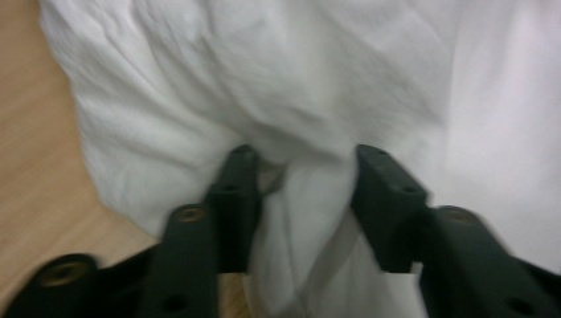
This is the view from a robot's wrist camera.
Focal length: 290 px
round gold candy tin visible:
no
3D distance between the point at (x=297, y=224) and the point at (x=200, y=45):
9.3 cm
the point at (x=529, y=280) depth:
5.2 cm
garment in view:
yes
